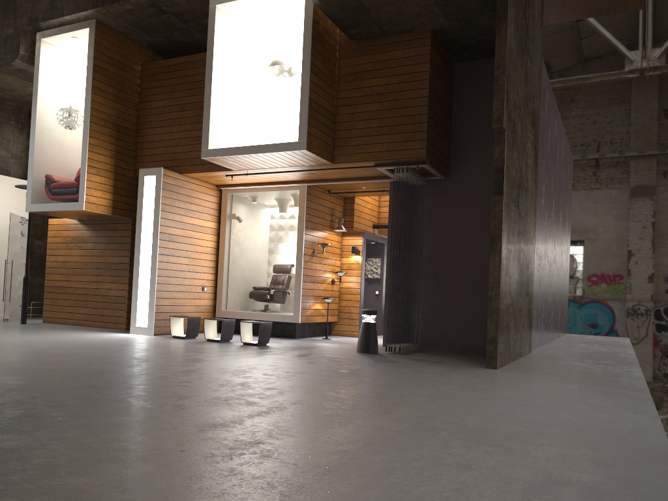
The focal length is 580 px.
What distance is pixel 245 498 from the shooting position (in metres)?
2.44

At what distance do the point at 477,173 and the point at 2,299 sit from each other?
10549 millimetres

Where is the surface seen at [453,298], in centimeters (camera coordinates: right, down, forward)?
(207, 33, 1001)

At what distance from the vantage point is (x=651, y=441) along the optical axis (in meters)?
3.85

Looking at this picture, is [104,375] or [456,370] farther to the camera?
[456,370]

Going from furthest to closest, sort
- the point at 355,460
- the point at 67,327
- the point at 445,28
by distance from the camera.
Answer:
1. the point at 67,327
2. the point at 445,28
3. the point at 355,460

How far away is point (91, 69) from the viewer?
1057 centimetres

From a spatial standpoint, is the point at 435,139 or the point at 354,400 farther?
the point at 435,139

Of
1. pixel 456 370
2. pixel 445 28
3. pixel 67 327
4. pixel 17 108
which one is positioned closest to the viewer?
pixel 456 370

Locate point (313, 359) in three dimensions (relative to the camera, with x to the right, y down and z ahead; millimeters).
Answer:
(-278, 1088, 7822)

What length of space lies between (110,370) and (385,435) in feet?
11.4

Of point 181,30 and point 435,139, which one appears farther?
point 181,30

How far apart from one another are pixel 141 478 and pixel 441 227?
324 inches

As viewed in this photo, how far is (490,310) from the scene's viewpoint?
25.4 ft

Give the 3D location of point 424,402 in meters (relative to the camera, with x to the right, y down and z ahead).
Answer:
(0.77, 1.05, 4.92)

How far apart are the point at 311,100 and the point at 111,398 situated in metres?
5.89

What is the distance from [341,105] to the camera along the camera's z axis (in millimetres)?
9567

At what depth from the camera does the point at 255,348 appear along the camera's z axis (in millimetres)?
9095

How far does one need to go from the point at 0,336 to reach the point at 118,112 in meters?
4.76

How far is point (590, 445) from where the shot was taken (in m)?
3.66

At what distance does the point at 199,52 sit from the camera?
38.9 feet

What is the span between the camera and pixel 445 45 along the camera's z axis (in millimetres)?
9519

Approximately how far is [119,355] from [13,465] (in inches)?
186
